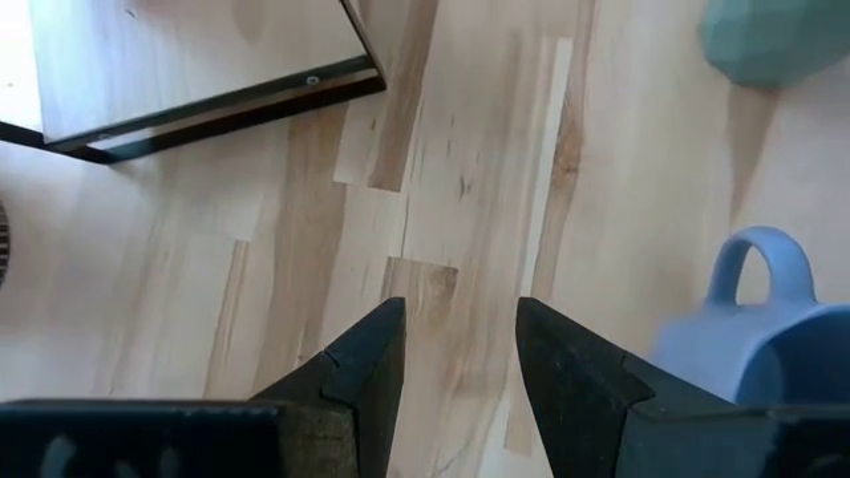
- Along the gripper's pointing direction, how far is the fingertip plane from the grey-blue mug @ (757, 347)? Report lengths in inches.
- 1.3 inches
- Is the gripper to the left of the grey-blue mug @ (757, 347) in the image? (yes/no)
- Yes
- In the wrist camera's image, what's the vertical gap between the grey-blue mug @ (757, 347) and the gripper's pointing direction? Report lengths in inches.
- 1.2 inches down
